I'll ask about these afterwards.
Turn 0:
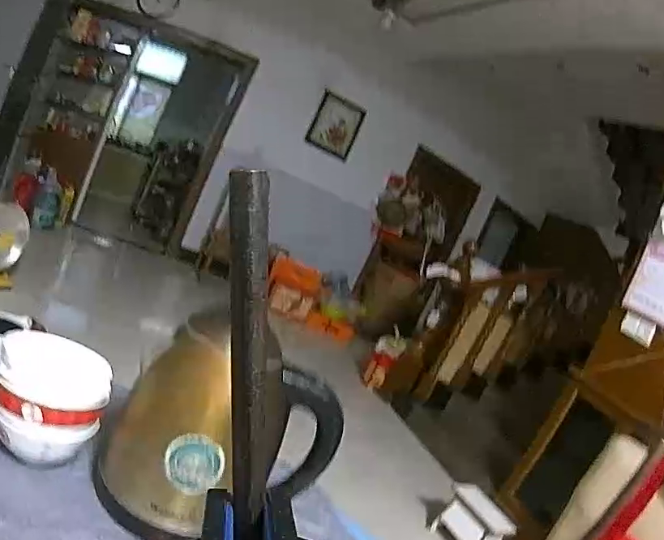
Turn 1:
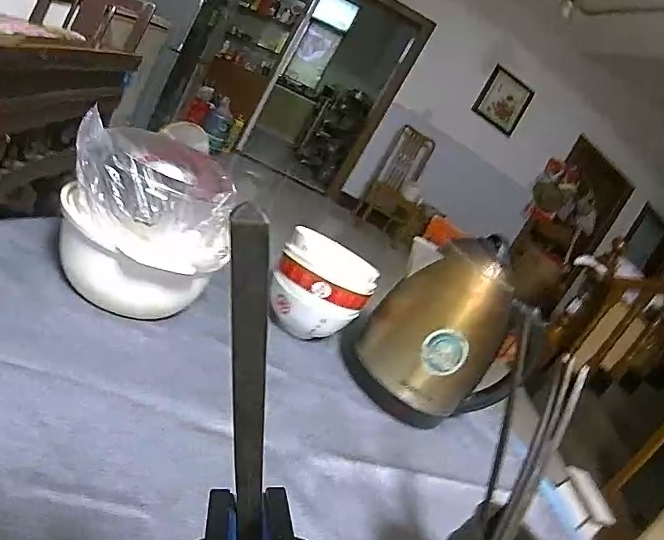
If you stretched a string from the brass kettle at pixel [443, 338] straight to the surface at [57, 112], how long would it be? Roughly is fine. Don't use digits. Fifty-eight centimetres.
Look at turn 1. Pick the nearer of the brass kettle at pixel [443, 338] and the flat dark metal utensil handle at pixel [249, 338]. The flat dark metal utensil handle.
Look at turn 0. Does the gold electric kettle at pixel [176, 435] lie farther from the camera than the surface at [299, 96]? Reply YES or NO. NO.
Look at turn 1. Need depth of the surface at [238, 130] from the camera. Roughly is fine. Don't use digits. Four hundred twenty-five centimetres.
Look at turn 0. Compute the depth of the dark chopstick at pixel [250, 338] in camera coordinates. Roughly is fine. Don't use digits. Nine centimetres.
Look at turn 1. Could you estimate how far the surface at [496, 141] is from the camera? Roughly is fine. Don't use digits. Four hundred sixty-five centimetres.
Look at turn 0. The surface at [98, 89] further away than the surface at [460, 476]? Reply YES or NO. YES.
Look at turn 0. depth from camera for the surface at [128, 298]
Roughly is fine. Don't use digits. Two hundred eighty-eight centimetres.
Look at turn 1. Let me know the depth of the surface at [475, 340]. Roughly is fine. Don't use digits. Fifty-four centimetres.
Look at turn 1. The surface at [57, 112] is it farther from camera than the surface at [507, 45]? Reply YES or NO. NO.
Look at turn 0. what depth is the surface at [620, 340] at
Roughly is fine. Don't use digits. One hundred ninety-six centimetres.
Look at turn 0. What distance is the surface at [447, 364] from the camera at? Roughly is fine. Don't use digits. Three hundred twenty-three centimetres.
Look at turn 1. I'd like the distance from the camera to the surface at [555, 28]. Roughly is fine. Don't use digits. Four hundred eleven centimetres.
